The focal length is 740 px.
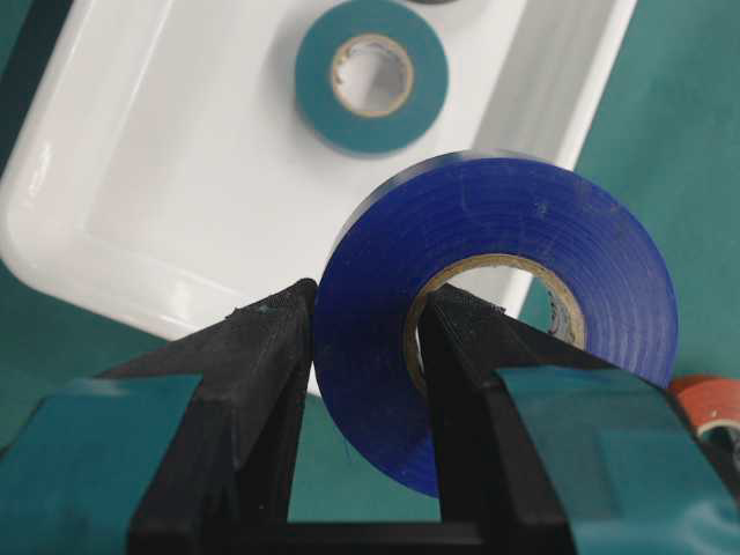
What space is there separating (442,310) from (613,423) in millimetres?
54

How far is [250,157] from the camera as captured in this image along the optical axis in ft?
1.145

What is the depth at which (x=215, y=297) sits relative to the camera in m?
0.347

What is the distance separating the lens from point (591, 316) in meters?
0.145

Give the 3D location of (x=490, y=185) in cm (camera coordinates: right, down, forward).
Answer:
(2.6, -1.7, 14.2)

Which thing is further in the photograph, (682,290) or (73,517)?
(682,290)

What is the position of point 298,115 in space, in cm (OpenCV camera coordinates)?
(-2.8, -7.5, 35.0)

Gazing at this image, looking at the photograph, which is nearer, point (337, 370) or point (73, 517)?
point (73, 517)

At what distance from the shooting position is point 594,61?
1.049 ft

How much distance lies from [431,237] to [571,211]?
2.7 centimetres

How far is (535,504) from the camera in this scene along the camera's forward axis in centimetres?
7.2

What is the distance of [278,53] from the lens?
34.9cm

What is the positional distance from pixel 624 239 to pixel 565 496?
8.0cm

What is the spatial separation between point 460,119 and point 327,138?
6.8 centimetres

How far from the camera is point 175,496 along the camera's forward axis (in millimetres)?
74

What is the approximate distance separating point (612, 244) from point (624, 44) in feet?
0.838

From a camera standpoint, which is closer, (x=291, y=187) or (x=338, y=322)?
(x=338, y=322)

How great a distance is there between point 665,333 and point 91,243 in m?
0.274

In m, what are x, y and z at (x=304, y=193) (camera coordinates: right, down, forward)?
(-0.025, -0.037, 0.351)

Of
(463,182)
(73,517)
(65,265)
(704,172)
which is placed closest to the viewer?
(73,517)

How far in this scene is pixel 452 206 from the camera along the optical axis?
14.4 cm

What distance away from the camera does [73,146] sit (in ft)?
1.087

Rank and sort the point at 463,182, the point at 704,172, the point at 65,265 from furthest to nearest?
the point at 704,172
the point at 65,265
the point at 463,182
